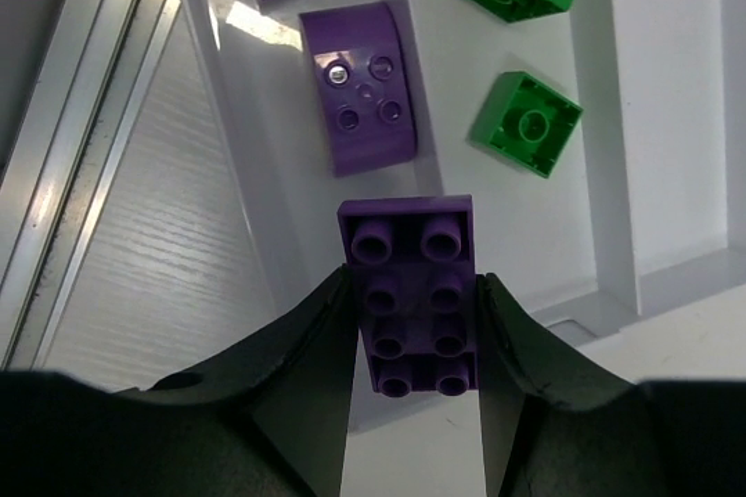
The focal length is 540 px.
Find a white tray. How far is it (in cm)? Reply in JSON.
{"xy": [713, 46], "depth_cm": 25.6}
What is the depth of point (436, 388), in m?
0.15
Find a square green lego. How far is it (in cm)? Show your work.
Location: (526, 122)
Opposite edges: (485, 99), (567, 141)
Size in pixels = sqrt((567 - 485)^2 + (141 - 99)^2) = 92 px
Physical size ≈ 3.7 cm
Distance = focal length * physical size / size in pixels = 540 * 3.7 / 92 = 21.7 cm
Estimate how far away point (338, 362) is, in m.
0.11
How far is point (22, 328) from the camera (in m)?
0.20
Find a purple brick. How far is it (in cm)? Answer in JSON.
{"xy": [408, 245], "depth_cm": 13.4}
